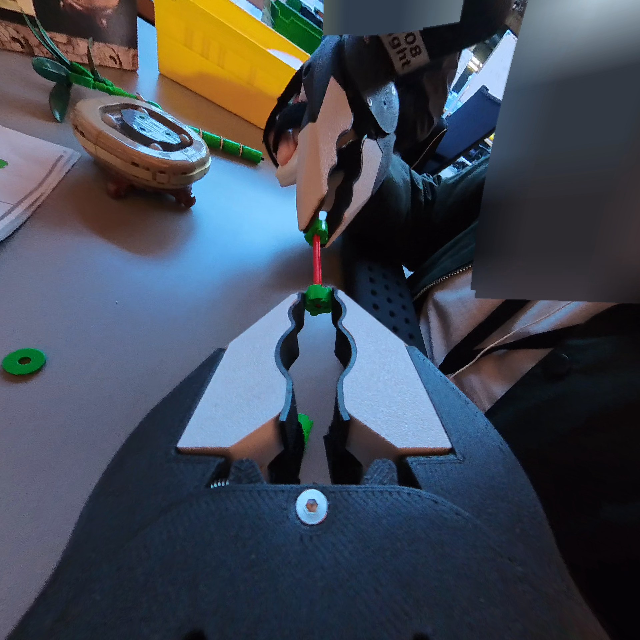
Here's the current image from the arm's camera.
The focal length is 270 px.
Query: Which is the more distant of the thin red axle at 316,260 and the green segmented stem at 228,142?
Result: The green segmented stem
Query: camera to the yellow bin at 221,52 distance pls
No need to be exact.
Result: About 40 centimeters
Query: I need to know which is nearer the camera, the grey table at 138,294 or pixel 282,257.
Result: The grey table at 138,294
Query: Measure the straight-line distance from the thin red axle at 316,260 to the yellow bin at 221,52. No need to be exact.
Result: About 45 centimeters
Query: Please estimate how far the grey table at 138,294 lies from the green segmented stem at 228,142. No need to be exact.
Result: About 28 centimeters
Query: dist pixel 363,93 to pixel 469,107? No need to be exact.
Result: About 134 centimeters
